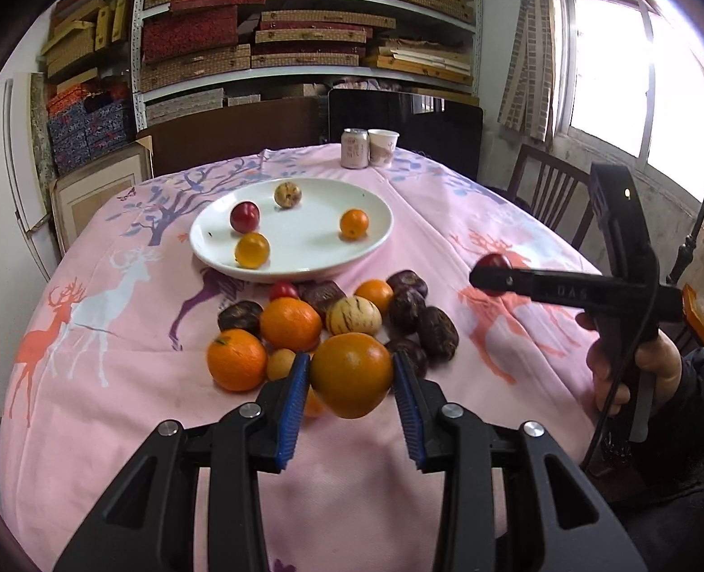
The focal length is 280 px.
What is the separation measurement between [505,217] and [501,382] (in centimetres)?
35.1

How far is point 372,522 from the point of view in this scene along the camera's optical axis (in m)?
0.109

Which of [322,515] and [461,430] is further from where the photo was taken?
[322,515]

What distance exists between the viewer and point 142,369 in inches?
7.14

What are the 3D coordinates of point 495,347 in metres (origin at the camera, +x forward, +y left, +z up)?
(0.219, -0.127, -0.054)

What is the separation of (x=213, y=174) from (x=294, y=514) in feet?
2.205

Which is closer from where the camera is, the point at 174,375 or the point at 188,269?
the point at 174,375

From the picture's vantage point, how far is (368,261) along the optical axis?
32.2cm

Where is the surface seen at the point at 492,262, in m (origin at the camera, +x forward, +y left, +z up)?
(0.214, -0.119, 0.020)

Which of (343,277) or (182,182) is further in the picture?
(182,182)

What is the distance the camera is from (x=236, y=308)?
0.733 ft

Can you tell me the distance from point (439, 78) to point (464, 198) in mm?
1323

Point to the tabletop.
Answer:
(106, 399)

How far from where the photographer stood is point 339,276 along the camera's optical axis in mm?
294

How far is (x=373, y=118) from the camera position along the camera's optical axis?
1.191 meters

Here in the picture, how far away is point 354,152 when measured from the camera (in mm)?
578

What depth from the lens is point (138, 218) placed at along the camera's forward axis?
40.4 cm

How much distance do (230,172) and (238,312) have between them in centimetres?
49.7
